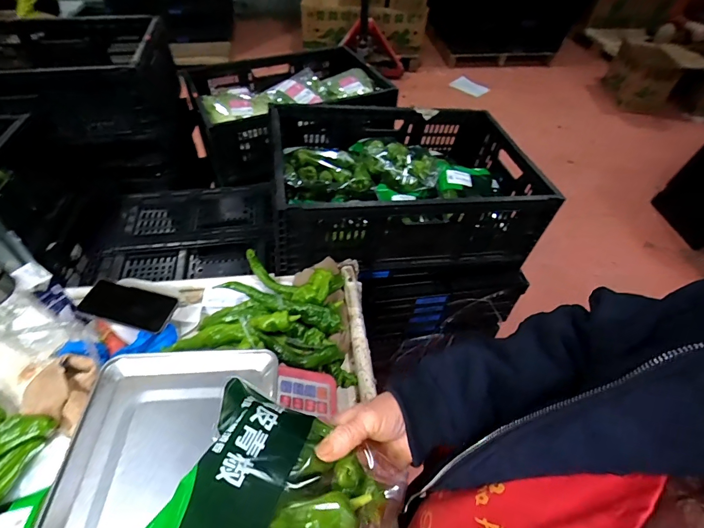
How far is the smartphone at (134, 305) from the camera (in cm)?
62.1
